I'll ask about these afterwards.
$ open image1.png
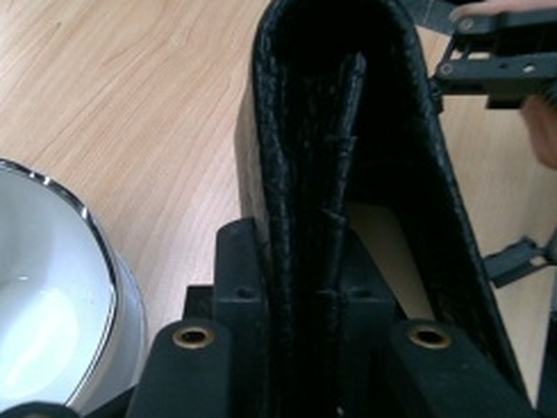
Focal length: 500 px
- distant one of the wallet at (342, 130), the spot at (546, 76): spot at (546, 76)
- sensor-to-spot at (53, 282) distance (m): 0.270
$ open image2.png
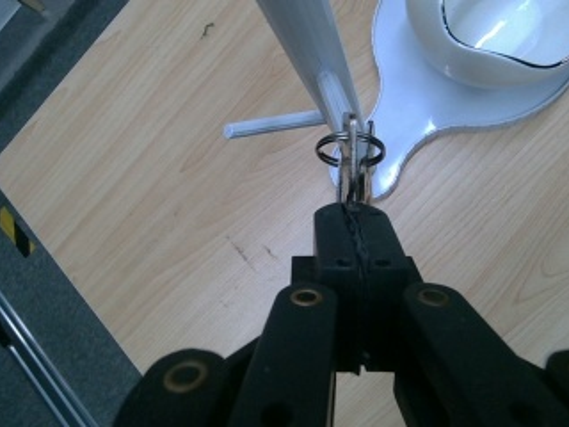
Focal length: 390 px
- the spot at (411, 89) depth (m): 0.311
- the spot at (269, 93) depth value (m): 0.359
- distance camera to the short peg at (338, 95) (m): 0.126
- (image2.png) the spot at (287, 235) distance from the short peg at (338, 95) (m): 0.222
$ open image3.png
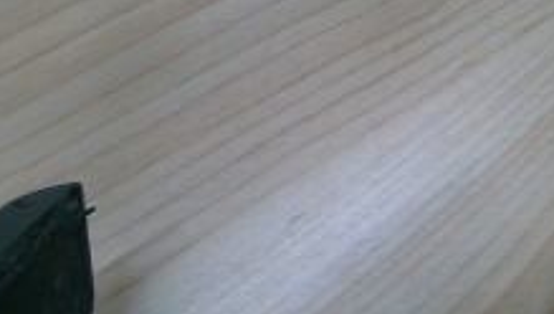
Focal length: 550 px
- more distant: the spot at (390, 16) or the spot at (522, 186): spot at (390, 16)
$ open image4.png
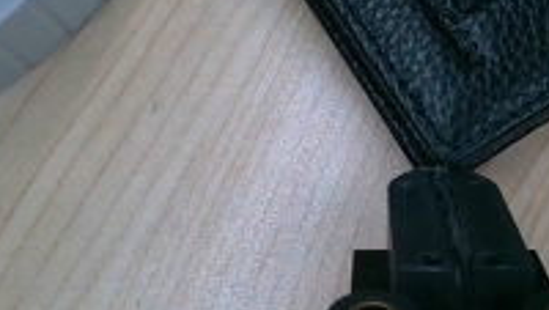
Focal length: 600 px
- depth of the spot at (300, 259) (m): 0.113
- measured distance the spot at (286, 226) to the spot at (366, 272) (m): 0.032
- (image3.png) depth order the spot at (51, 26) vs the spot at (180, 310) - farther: spot at (51, 26)
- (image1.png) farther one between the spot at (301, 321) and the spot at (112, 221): spot at (112, 221)
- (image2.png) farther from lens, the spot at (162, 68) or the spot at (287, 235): spot at (162, 68)
